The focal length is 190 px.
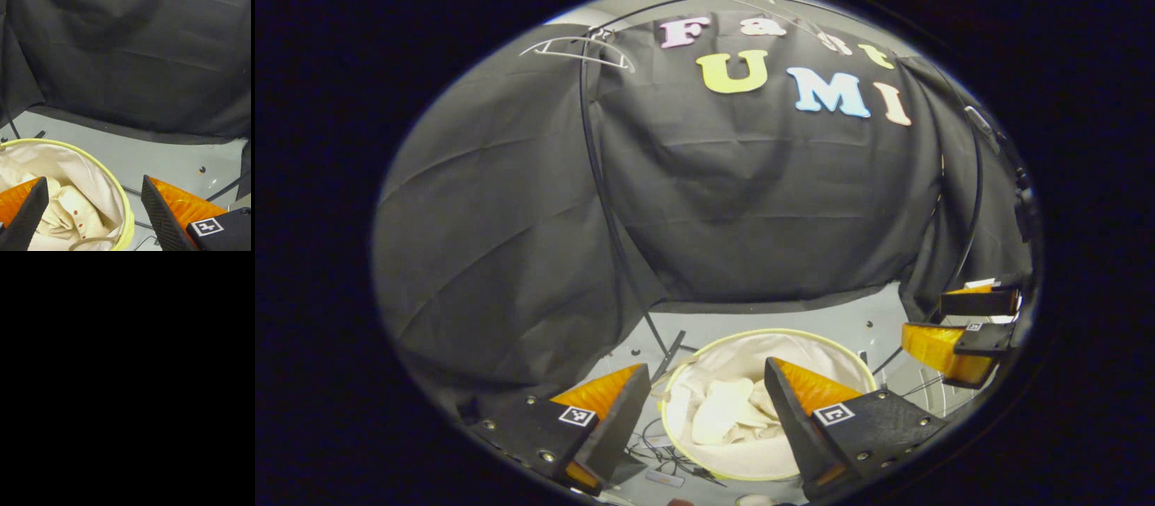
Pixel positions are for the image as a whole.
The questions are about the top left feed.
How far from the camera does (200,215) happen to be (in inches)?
3.70

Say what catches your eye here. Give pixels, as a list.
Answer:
- clothes (77, 206)

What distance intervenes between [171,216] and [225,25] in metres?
0.584

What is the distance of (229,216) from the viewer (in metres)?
0.081

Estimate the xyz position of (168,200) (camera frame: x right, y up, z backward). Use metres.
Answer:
(0.031, -0.058, -0.117)

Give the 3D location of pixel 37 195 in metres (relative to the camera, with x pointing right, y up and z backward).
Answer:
(-0.062, -0.061, -0.118)

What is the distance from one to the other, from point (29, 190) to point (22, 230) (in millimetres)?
43

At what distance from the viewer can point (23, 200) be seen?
102mm

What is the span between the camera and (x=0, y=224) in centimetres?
6.6

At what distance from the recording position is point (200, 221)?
82 millimetres

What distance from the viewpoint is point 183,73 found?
1.982 ft

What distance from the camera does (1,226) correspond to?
0.214 ft

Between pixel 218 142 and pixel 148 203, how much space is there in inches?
31.45

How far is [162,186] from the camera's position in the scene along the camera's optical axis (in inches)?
5.35
